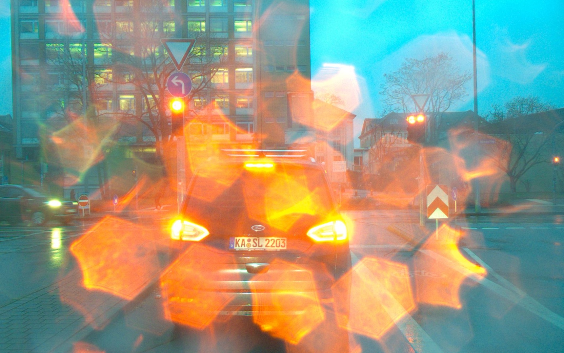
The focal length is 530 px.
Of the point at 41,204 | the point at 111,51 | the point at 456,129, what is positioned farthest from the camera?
the point at 41,204

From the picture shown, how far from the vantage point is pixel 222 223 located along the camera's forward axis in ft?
15.4

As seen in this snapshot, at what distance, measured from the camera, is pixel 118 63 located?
1226cm

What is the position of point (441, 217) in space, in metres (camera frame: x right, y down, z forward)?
(3.76, 0.91, 12.33)

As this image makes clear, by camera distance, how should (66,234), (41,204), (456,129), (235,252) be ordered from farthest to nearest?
1. (66,234)
2. (41,204)
3. (456,129)
4. (235,252)

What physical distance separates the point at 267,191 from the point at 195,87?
8365 millimetres

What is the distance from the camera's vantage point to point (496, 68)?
38.9 ft

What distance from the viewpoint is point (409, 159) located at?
12491 millimetres

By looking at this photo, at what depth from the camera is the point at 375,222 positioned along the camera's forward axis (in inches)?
498

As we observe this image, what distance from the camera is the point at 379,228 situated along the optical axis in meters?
12.6

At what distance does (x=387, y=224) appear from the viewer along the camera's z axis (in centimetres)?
1253

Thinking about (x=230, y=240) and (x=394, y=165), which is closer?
(x=230, y=240)

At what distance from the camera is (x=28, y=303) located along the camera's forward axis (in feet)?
20.3

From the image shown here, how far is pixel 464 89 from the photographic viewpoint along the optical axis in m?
15.0

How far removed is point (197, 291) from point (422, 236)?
868 centimetres

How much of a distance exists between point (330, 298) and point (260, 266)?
0.68 metres

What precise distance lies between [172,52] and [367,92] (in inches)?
236

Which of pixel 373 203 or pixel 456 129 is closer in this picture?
pixel 373 203

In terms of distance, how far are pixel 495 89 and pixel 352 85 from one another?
15.6 ft

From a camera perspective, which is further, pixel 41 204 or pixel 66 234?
pixel 66 234

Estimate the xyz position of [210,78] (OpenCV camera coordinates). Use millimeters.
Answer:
(-1721, -2234, 12731)

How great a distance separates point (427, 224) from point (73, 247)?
2170 cm

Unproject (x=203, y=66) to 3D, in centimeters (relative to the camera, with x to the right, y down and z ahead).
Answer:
(-186, -248, 1262)
